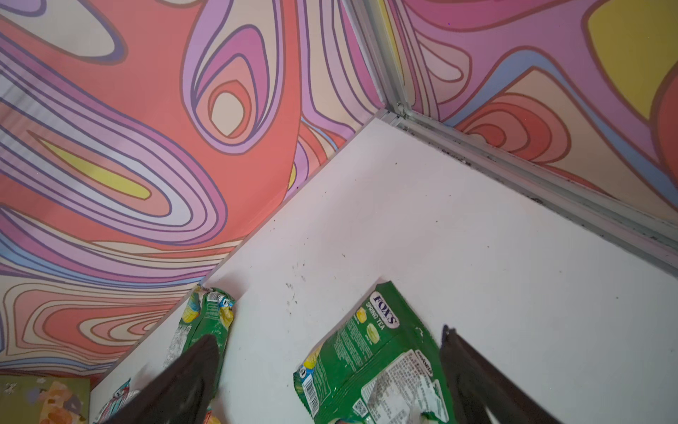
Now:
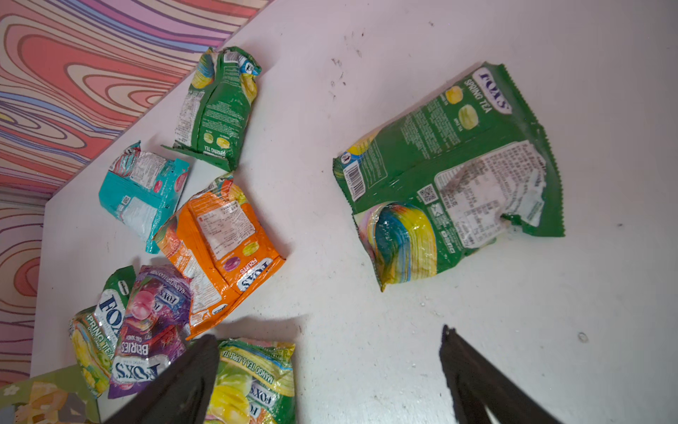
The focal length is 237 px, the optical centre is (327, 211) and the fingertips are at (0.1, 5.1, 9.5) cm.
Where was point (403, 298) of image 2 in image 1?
out of view
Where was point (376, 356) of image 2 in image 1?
out of view
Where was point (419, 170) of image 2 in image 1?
[350, 384]
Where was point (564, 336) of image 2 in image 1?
out of view
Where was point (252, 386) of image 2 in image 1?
out of view
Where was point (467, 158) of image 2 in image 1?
[378, 371]
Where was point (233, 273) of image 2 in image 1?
out of view
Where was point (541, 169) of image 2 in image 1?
[426, 372]
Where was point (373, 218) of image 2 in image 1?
out of view
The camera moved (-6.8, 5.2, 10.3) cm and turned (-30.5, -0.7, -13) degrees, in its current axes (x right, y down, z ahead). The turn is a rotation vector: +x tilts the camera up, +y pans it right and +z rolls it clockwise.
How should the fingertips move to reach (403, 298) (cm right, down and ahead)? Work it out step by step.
Same point in image 1: out of view, so can't triangulate
Depth ≈ 20.9 cm
Right of the camera ≈ 6.7 cm
Down from the camera ≈ 7.2 cm
From the fingertips = (right, down, depth) − fingertips = (6.7, 7.2, 20.9) − (0.1, 5.1, 9.5) = (6.6, 2.1, 11.4) cm
If I closed now, would that point be between the fingertips? no
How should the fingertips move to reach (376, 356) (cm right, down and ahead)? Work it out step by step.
Same point in image 1: out of view, so can't triangulate
Depth ≈ 21.1 cm
Right of the camera ≈ 4.4 cm
Down from the camera ≈ 12.0 cm
From the fingertips = (right, down, depth) − fingertips = (4.4, 12.0, 21.1) − (0.1, 5.1, 9.5) = (4.3, 6.9, 11.6) cm
If I closed now, would that point be between the fingertips? no
